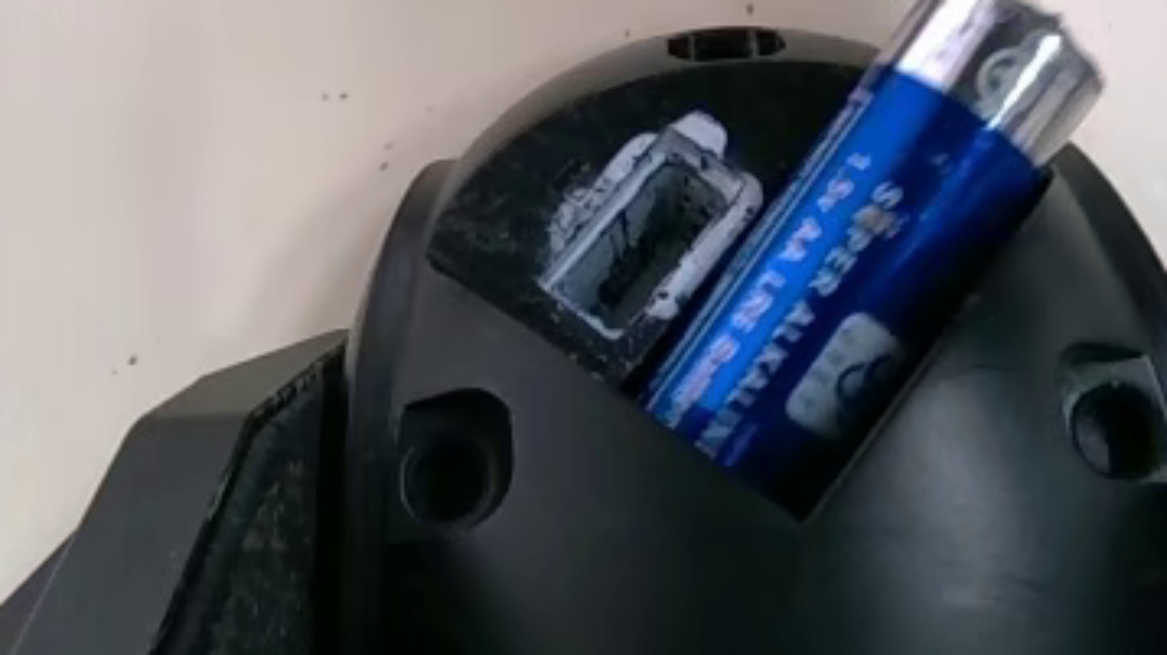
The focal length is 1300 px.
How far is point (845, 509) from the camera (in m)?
0.076
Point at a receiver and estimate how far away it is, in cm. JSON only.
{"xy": [650, 232], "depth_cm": 8.3}
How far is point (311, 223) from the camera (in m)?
0.108
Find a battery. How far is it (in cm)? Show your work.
Location: (868, 259)
Endpoints: (716, 458), (1042, 10)
Apparent size = sqrt((1042 - 716)^2 + (458 - 10)^2) = 554 px
Physical size: about 3.6 cm
Distance = focal length * physical size / apparent size = 1300 * 3.6 / 554 = 8.4 cm
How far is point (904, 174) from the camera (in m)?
0.081
